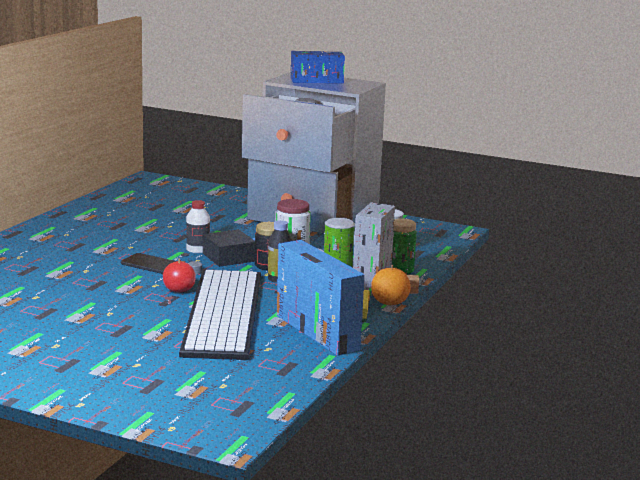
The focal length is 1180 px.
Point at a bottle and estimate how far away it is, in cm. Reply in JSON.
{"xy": [197, 226], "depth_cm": 273.2}
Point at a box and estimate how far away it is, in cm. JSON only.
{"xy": [373, 241], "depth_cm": 249.7}
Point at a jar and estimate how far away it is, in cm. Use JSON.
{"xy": [404, 245], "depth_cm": 263.3}
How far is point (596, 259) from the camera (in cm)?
541.6
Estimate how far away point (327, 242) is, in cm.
261.5
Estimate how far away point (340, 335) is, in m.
2.23
